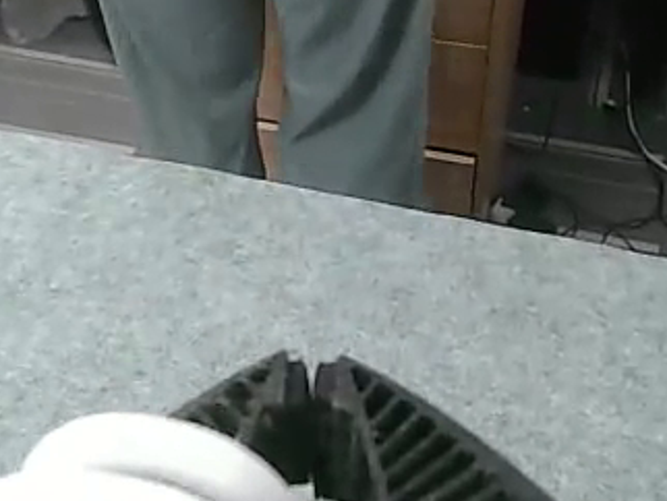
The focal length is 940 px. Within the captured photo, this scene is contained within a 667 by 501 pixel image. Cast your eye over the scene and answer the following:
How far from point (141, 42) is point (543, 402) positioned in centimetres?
62.2

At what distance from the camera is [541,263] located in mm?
525

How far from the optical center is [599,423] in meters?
0.46

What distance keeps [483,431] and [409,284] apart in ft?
0.32

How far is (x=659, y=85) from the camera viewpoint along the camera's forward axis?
1.58m

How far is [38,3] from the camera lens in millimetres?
1861

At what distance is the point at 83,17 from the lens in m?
1.84

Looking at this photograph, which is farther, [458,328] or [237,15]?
[237,15]

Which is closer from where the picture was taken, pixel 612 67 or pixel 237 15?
pixel 237 15

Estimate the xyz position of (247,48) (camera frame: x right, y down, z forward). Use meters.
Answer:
(-0.088, -0.207, 0.959)

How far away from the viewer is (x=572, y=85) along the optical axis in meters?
1.65

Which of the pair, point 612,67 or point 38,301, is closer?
point 38,301

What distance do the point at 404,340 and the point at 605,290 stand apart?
115 mm

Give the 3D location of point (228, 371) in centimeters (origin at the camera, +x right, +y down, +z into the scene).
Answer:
(-5.4, 6.2, 48.7)

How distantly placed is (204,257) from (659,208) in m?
1.08

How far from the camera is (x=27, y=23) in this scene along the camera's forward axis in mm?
1838

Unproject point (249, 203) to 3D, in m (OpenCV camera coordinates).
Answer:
(-0.051, -0.028, 0.566)

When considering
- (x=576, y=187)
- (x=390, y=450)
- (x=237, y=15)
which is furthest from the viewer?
(x=576, y=187)

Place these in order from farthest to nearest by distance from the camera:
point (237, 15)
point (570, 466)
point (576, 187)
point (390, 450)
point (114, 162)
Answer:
1. point (576, 187)
2. point (237, 15)
3. point (114, 162)
4. point (570, 466)
5. point (390, 450)

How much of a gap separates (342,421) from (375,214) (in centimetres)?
43.3

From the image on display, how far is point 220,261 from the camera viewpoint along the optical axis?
536mm

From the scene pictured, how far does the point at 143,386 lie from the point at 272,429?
0.38m

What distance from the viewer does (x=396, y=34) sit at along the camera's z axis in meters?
0.87
